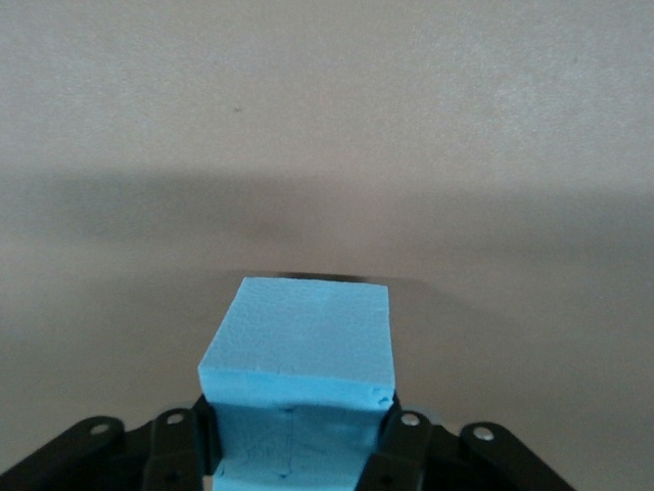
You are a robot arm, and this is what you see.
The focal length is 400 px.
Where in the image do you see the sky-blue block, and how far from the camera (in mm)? (307, 338), 134 mm
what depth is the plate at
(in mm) No plate in view.
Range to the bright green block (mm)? No bright green block in view.
